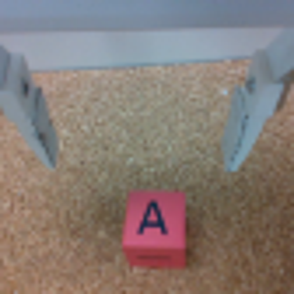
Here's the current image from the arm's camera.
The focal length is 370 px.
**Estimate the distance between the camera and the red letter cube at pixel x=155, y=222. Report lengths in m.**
Looks like 0.208 meters.

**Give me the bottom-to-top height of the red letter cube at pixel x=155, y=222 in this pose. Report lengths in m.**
Its top is 0.035 meters up.

